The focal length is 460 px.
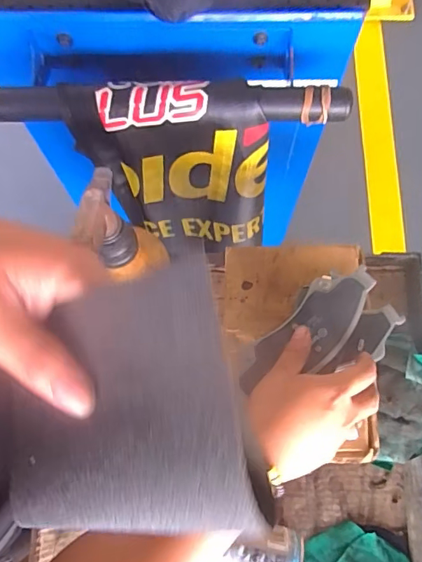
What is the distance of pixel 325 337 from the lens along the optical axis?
44.0 cm

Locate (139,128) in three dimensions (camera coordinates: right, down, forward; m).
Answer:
(-0.084, -0.178, 0.560)

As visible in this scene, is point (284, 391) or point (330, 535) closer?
point (284, 391)

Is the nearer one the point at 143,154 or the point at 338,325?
the point at 338,325

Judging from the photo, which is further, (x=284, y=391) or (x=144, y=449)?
(x=284, y=391)

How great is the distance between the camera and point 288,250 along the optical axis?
531mm

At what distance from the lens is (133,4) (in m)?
0.539

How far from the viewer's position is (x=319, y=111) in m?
0.544

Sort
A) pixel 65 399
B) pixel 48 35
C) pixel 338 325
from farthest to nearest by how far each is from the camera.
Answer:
1. pixel 48 35
2. pixel 338 325
3. pixel 65 399

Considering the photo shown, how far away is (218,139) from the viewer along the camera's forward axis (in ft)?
1.852

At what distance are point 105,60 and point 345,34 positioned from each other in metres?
0.289

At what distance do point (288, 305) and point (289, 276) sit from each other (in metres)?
0.034

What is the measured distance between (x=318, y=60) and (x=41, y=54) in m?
0.340

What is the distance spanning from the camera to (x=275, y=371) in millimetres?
399

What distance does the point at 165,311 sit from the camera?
0.180 meters

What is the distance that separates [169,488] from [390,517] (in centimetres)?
44.7

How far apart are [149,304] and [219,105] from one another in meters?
0.413

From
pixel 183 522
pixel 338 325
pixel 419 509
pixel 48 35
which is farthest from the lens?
pixel 48 35

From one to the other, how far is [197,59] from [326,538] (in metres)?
0.595

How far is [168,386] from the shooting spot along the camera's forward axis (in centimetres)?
18.3

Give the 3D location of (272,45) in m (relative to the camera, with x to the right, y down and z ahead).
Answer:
(0.072, -0.276, 0.569)

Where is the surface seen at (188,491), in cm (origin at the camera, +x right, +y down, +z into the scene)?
(-0.9, 8.2, 17.3)

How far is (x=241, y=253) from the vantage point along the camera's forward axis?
0.530 m
